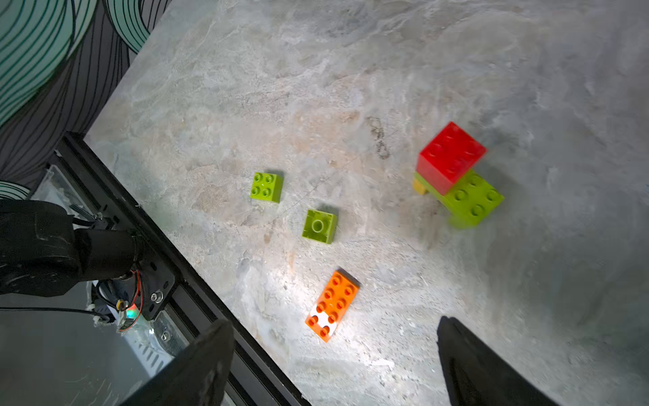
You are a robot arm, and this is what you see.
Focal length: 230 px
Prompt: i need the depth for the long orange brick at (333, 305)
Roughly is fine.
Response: 25 centimeters

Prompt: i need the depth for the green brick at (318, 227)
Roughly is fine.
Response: 26 centimeters

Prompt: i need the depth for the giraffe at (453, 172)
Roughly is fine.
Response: 15 centimeters

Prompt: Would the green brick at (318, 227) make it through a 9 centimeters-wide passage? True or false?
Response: True

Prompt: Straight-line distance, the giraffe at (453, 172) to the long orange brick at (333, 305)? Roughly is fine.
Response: 17 centimeters

